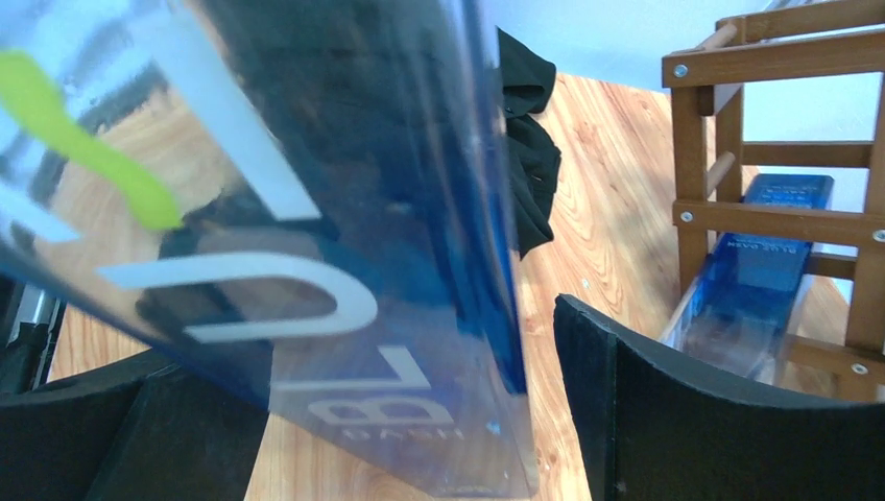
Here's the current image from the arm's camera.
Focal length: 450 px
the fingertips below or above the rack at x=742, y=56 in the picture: Below.
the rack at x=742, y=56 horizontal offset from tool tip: Right: 18.4 cm.
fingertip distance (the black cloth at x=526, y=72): 36.1 cm.
